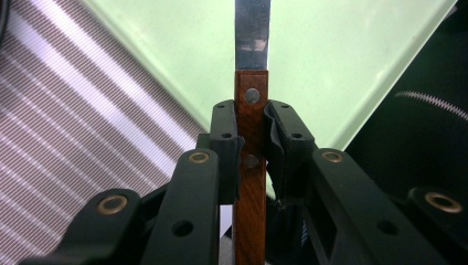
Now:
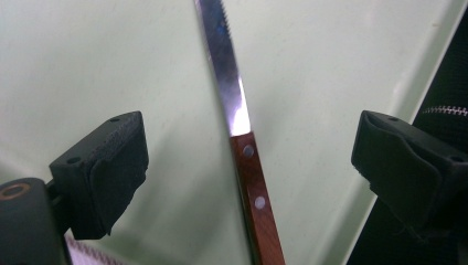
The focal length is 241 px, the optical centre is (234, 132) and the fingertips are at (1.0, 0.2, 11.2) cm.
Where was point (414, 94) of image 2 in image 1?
[389, 80]
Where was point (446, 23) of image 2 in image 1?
[421, 37]
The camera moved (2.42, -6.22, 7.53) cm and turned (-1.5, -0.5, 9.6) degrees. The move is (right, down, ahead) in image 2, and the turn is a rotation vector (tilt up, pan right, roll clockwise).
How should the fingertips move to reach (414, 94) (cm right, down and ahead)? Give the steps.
In image 1: (389, 80)
Lens distortion: small
Corrected for the turn = (389, 80) rotated by (1.5, 0.5, -9.6) degrees = (382, 47)
Shift in y = 47 − 94 = -47 px
Pixels from centre = 47 − 132 = -85 px
Depth = (focal length × move down − pixels from centre × move ahead) / shift = (241 × (-6.22) − (-85) × 7.53) / (-47) = (-1499.02 − (-640.05)) / (-47) = -858.97 / (-47) = 18.3 cm
Right of the camera ≈ 13.9 cm
Down from the camera ≈ -3.0 cm
From the fingertips = (right, down, depth) − fingertips = (13.9, -3.0, 18.3) − (1.0, 0.2, 11.2) = (12.9, -3.2, 7.1) cm
Between the fingers? no
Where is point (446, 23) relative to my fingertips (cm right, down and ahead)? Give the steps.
In image 1: (421, 37)
Lens distortion: small
Corrected for the turn = (421, 37) rotated by (1.5, 0.5, -9.6) degrees = (407, -2)
Shift in x = 407 − 446 = -39 px
Pixels from centre = 407 − 234 = 173 px
Depth = (focal length × move right − pixels from centre × move ahead) / shift = (241 × 2.42 − 173 × 7.53) / (-39) = (583.22 − 1302.69) / (-39) = -719.47 / (-39) = 18.4 cm
Right of the camera ≈ 16.4 cm
Down from the camera ≈ -8.4 cm
From the fingertips = (right, down, depth) − fingertips = (16.4, -8.4, 18.4) − (1.0, 0.2, 11.2) = (15.4, -8.6, 7.2) cm
Between the fingers? no
